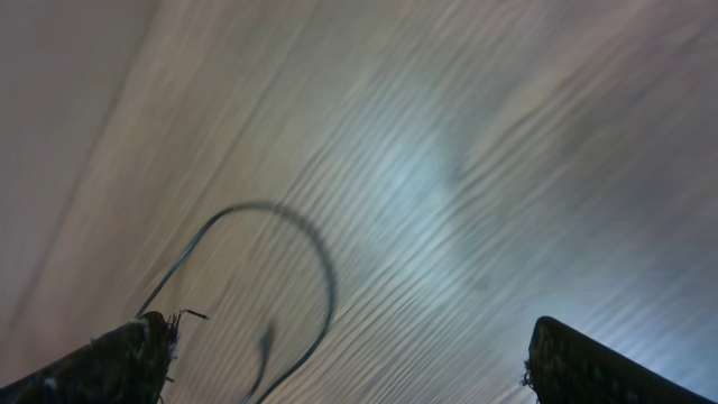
Of point (77, 139) and point (438, 126), the one in front from the camera's view is point (438, 126).
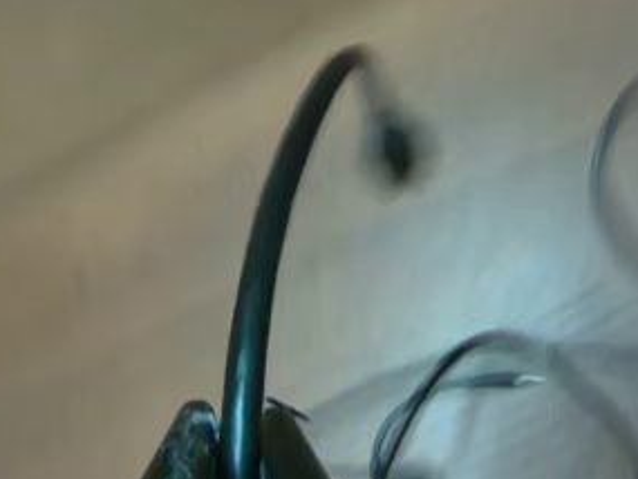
Of point (621, 307) and point (101, 310), the one in front from the camera's view is point (621, 307).
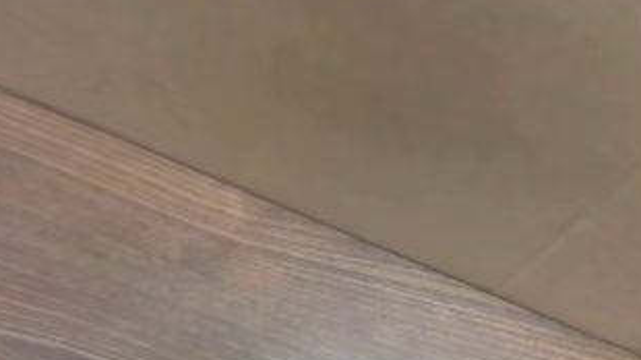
Of point (79, 133) and point (278, 81), the one in front from the camera's view is point (278, 81).
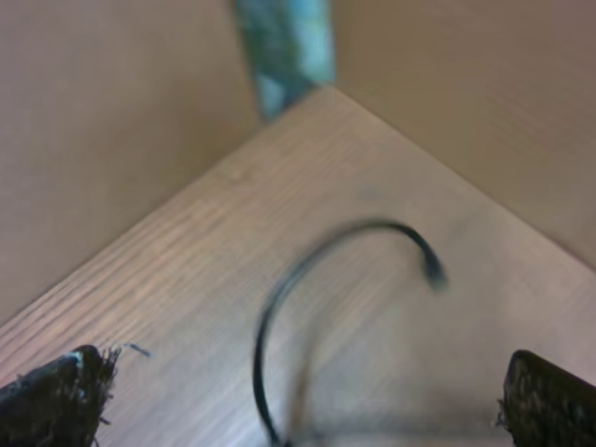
Of point (513, 183) and point (272, 217), the one in front from the camera's view is point (513, 183).
